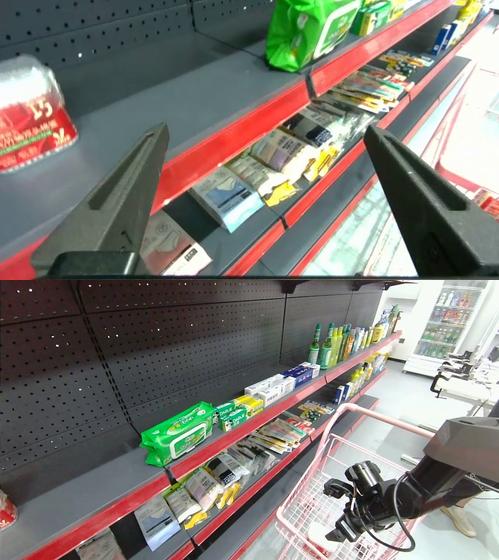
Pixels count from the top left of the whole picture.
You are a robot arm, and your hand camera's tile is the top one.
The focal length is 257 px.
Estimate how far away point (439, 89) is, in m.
1.840
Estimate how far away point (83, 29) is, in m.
0.444
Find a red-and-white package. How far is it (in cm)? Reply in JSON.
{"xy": [31, 108], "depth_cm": 25.4}
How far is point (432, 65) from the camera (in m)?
1.302
